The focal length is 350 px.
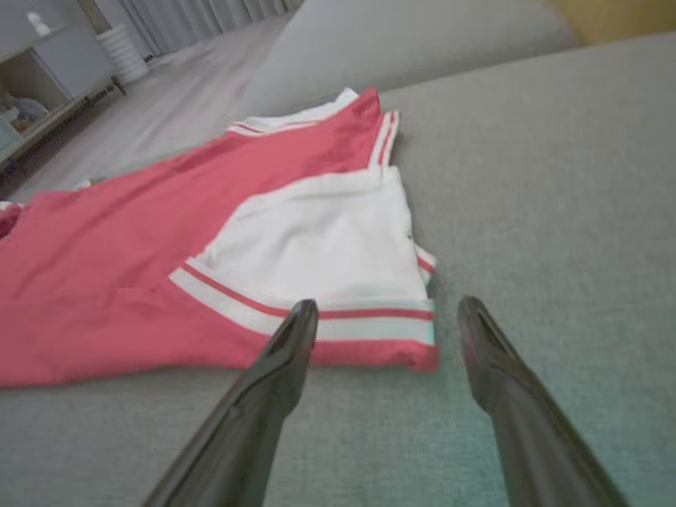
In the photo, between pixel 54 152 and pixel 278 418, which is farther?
pixel 54 152

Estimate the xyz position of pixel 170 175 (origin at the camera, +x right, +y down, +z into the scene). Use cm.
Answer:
(-16.1, -7.5, 36.5)

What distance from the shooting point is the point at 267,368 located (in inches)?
3.18

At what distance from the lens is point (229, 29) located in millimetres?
3471

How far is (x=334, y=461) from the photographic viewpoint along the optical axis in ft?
0.441

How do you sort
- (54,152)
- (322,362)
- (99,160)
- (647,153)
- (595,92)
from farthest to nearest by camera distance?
(54,152)
(99,160)
(595,92)
(647,153)
(322,362)

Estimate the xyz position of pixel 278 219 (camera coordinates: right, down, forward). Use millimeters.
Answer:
(-35, -20, 219)

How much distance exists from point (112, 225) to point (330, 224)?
22.0 centimetres

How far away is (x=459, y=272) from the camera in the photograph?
0.168m

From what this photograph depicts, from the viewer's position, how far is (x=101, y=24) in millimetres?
2920

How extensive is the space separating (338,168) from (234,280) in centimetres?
10.9

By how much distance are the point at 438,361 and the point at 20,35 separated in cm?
345.9

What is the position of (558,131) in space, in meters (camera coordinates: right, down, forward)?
(0.147, -0.082, 0.220)

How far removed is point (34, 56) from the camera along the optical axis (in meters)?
2.231

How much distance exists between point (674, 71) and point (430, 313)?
0.943ft

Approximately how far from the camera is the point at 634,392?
0.360 ft

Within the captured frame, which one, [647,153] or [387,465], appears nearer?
[387,465]

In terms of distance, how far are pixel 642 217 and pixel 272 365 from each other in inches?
7.34

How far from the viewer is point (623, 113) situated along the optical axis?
0.705ft

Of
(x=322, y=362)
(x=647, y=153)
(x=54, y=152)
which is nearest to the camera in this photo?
(x=322, y=362)

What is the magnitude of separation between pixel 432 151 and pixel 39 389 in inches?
11.51

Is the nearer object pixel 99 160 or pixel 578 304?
pixel 578 304

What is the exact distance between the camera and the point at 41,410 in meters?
0.208
